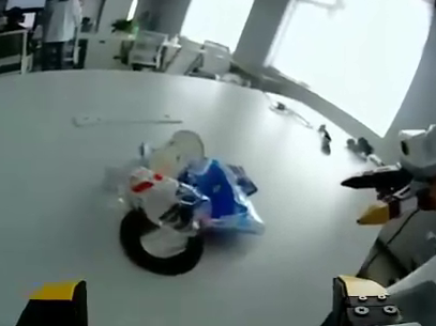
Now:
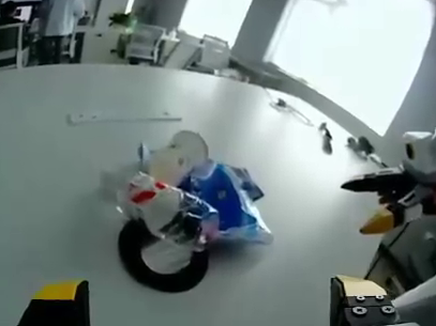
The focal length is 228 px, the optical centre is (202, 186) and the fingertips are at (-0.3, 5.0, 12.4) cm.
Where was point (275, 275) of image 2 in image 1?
[269, 262]
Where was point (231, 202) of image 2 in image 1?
[225, 194]
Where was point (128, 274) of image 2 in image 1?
[128, 258]
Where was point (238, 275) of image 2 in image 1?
[232, 260]
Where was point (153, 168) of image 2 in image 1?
[153, 163]
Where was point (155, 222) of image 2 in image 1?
[154, 211]
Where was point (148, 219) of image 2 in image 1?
[147, 208]
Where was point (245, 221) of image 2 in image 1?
[237, 210]
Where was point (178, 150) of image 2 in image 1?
[176, 147]
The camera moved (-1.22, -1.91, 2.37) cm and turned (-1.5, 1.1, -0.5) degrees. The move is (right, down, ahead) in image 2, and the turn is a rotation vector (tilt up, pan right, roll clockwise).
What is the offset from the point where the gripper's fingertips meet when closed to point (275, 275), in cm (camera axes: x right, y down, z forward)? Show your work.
In image 1: (269, 262)
Lens distortion: too large to triangulate
Depth ≈ 29.5 cm
Right of the camera ≈ 10.5 cm
Down from the camera ≈ 12.7 cm
Offset = (right, down, depth) − fingertips = (10.5, 12.7, 29.5) − (-0.3, 5.0, 12.4) = (10.8, 7.7, 17.1) cm
Would closing now pinch that exact spot? no
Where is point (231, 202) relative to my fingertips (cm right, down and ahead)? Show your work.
In image 1: (225, 194)
Lens distortion: small
Corrected for the turn = (225, 194) rotated by (1.5, -1.1, 0.5) degrees = (221, 188)
Disparity in y = 188 − 202 = -14 px
Pixels from centre = 188 − 186 = 2 px
Depth = (focal length × move down − pixels from centre × move ahead) / disparity = (228 × (-1.91) − 2 × 2.37) / (-14) = (-435.48 − 4.74) / (-14) = -440.22 / (-14) = 31.4 cm
Right of the camera = (x − centre x) × depth / focal length = (231 − 202) × 31.4 / 228 = 4.0 cm
Down from the camera = (y − centre y) × depth / focal length = (202 − 186) × 31.4 / 228 = 2.2 cm
Offset = (right, down, depth) − fingertips = (4.0, 2.2, 31.4) − (-0.3, 5.0, 12.4) = (4.3, -2.8, 19.0) cm
Would closing now pinch that exact spot? no
